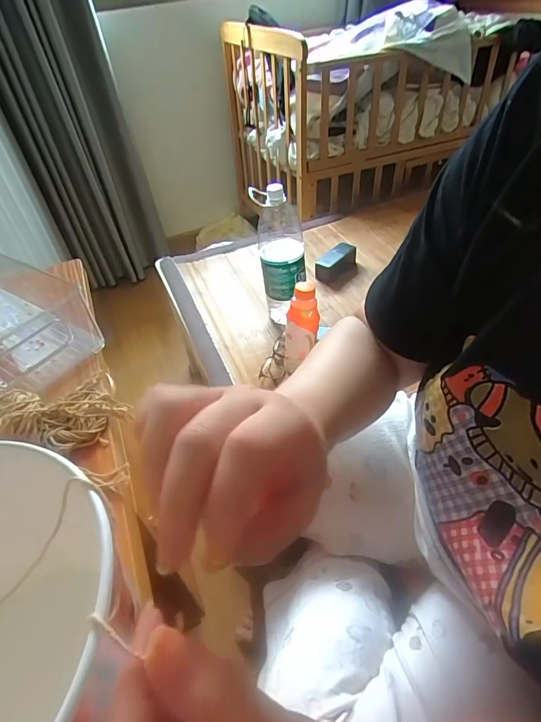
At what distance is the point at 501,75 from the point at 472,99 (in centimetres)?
10.9

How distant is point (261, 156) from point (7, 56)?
0.90 metres

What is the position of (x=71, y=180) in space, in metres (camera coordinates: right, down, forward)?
(-0.776, -0.704, 1.622)

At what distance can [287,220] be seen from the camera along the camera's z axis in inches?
64.60

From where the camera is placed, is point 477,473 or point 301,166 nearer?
point 477,473

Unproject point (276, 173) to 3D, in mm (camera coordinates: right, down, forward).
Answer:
(24, -719, 1594)

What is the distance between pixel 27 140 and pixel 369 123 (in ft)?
3.88

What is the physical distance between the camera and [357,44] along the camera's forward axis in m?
1.23

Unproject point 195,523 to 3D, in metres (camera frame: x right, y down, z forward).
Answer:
(-0.029, 0.061, 0.158)

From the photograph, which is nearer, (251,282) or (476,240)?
(476,240)

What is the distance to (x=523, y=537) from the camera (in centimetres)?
28.6

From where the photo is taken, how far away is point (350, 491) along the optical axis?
511 millimetres

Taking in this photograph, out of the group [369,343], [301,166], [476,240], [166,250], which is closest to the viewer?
[476,240]

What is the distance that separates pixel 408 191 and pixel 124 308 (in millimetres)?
1171

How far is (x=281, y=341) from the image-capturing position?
0.96 metres

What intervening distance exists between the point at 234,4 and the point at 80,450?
1.72 m

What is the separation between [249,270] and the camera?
3.936 ft

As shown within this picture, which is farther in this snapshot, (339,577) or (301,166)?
(301,166)

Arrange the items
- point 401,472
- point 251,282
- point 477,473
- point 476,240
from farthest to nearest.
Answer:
point 251,282 → point 401,472 → point 477,473 → point 476,240

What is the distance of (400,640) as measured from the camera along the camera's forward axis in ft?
1.45

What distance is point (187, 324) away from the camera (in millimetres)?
1018

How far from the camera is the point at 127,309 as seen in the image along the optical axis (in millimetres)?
1679

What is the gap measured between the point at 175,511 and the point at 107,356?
54.67 inches
